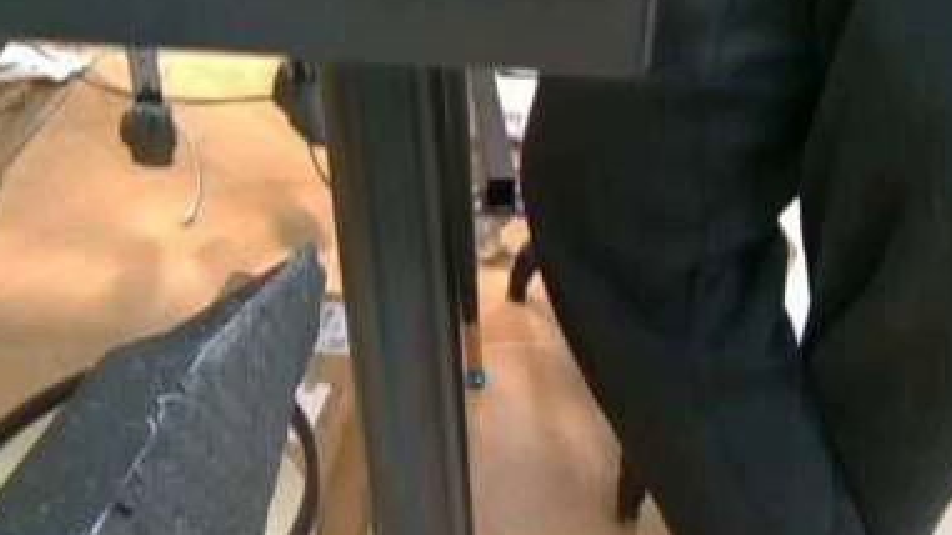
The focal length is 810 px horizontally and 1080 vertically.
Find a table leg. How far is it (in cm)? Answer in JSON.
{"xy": [381, 111], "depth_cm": 26.1}
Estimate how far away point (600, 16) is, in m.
0.21
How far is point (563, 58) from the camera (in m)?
0.22
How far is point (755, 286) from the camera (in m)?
0.55
